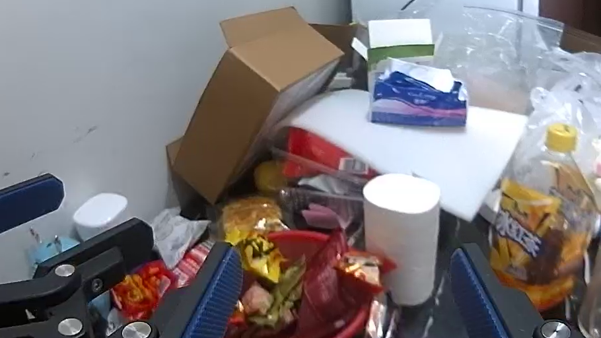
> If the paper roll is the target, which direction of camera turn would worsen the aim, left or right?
left
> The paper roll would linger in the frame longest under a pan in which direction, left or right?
right
